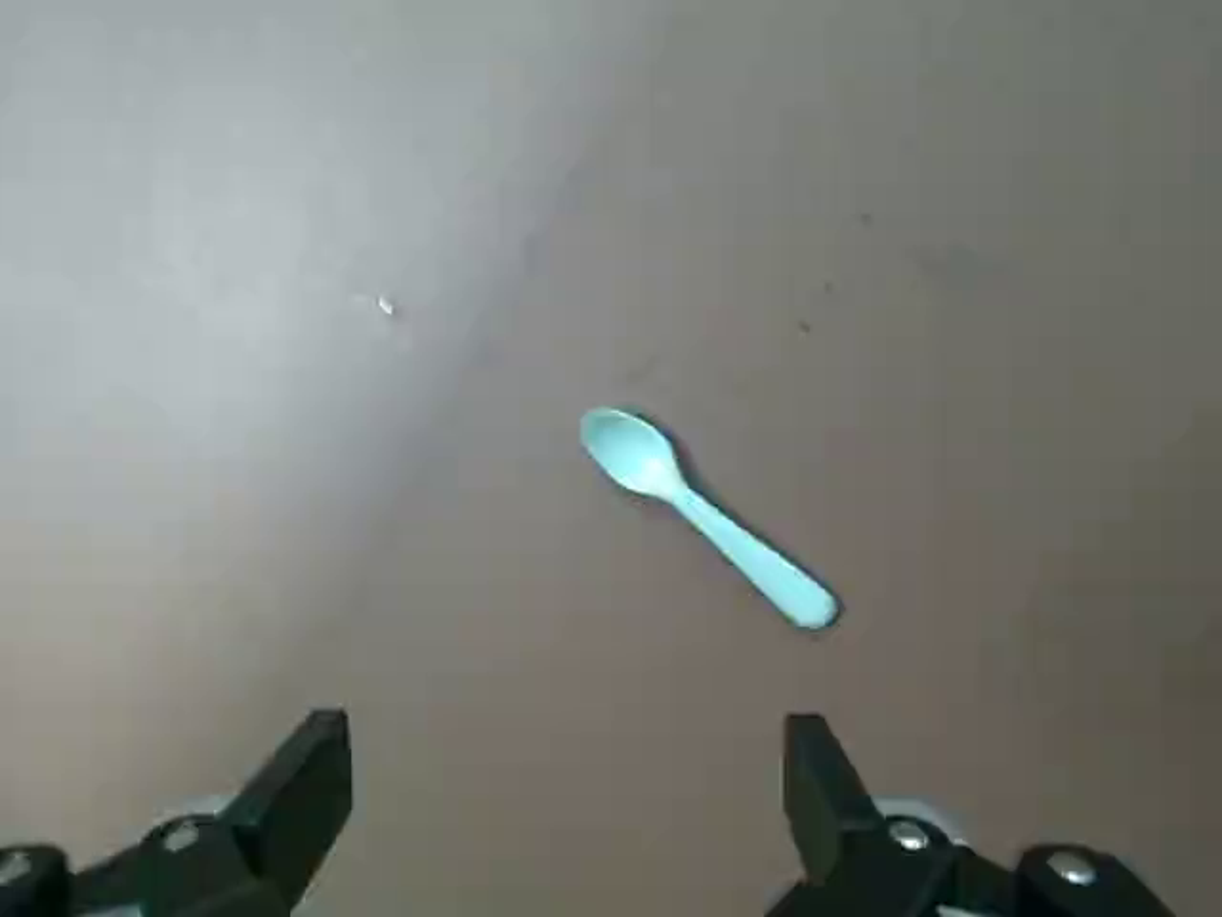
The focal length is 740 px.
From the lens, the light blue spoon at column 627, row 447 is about 39cm away.
